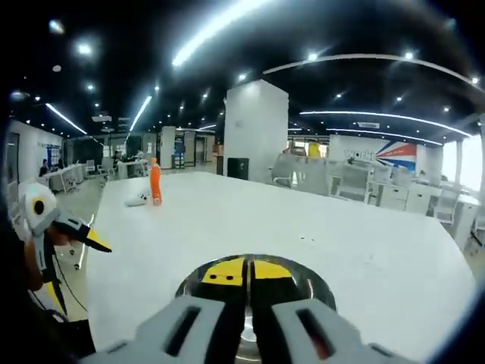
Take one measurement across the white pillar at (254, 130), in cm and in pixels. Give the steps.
Real size ≈ 140.3 cm
Endpoints: (224, 129), (286, 132)
Apparent size = sqrt((286 - 224)^2 + (132 - 129)^2) = 62 px
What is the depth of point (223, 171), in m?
3.502
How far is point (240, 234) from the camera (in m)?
0.489
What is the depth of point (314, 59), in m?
1.899
